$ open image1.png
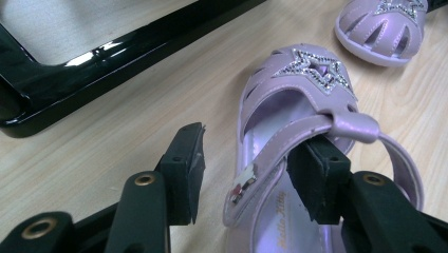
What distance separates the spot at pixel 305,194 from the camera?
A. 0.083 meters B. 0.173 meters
A.
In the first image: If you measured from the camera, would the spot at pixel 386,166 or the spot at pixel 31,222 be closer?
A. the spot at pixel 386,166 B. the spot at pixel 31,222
B.
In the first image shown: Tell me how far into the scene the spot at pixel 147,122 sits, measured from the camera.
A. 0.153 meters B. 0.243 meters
A.
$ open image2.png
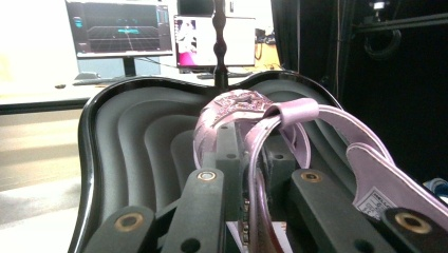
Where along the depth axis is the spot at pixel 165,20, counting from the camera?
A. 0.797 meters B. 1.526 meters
B.
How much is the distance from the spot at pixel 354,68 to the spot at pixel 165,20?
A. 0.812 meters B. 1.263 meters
B.
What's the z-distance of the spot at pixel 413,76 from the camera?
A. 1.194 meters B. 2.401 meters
A.
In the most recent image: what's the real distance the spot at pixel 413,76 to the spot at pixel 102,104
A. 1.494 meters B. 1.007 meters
A.
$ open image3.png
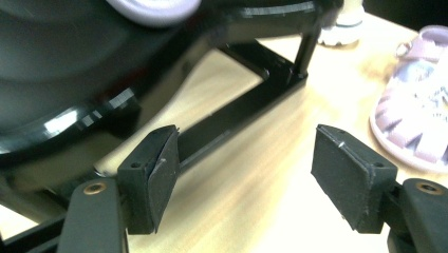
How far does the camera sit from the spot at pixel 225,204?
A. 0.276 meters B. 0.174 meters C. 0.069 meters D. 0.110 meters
B.
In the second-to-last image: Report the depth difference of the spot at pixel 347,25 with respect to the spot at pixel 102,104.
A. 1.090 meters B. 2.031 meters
A.
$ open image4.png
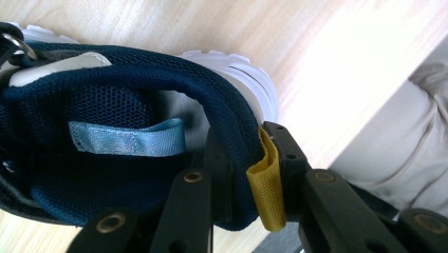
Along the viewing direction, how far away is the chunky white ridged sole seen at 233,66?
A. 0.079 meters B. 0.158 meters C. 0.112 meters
B.
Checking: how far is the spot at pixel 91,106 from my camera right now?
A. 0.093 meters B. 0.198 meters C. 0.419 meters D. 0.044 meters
A.
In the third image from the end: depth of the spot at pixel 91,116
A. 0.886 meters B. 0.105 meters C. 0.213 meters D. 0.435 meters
C.
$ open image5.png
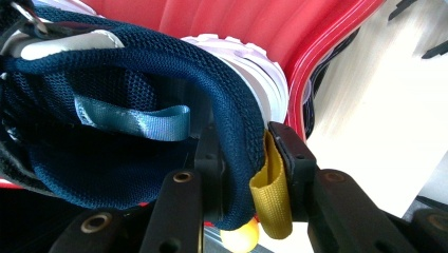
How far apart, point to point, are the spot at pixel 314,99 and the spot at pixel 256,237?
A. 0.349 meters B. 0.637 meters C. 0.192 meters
A.
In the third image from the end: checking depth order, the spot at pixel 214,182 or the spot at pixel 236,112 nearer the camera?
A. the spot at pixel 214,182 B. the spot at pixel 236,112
A.
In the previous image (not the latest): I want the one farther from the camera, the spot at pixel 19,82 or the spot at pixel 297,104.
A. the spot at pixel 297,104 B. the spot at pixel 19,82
A.
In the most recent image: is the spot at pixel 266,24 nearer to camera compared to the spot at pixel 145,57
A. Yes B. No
B.
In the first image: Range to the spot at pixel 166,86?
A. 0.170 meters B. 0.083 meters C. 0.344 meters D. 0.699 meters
A.
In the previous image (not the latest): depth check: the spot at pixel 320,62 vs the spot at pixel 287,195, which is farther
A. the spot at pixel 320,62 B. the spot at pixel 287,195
A.
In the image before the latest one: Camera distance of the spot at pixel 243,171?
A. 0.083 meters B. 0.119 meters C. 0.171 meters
A.
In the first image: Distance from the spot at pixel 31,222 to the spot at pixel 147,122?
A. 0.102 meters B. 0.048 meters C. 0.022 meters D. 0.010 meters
A.
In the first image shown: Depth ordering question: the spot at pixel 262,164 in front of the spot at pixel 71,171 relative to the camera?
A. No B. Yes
B.
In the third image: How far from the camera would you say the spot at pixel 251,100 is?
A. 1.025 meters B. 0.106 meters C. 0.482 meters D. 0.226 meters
D.
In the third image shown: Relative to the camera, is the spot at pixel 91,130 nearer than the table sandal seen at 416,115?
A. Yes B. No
A.
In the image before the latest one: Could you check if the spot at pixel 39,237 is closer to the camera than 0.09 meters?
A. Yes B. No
B.
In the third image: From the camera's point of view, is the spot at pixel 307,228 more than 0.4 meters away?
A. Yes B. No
B.
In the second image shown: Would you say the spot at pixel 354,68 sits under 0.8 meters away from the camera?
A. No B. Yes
A.
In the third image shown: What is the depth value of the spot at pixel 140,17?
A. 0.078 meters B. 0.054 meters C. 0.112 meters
C.
